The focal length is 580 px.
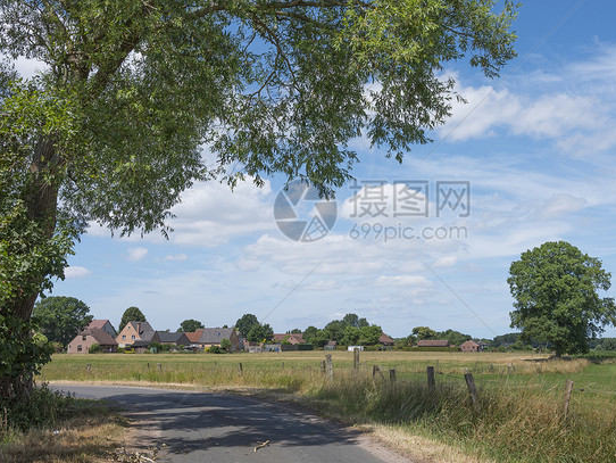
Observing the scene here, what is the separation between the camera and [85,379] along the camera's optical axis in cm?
3964

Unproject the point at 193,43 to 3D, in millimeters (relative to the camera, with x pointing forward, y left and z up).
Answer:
(12475, 2379, 3981)

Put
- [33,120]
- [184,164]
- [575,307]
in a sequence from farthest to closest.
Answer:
[575,307] → [184,164] → [33,120]

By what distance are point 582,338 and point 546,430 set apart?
58.4 meters

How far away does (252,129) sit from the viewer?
48.4 feet

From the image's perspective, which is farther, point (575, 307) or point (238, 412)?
point (575, 307)

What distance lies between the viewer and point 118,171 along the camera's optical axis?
11695mm

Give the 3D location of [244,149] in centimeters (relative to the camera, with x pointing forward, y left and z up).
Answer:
(1446, 151, 203)

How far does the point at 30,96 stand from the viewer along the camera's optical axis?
974cm

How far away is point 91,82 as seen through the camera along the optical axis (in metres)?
12.8

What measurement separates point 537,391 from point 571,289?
55.9 meters

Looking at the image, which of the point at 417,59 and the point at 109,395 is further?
the point at 109,395

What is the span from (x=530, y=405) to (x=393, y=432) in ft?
10.7

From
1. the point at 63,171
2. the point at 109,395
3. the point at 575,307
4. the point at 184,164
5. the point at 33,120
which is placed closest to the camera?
the point at 33,120

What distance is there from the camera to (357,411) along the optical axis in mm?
15525

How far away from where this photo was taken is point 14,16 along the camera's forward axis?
16.2 metres

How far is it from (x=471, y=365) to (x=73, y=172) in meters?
44.1

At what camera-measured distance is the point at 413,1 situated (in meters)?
10.6

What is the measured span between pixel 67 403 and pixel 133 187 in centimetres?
576

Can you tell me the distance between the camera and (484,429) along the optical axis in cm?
1047

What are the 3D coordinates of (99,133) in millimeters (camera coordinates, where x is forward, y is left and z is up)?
(11419, 3898, 1865)

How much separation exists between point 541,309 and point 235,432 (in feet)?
185
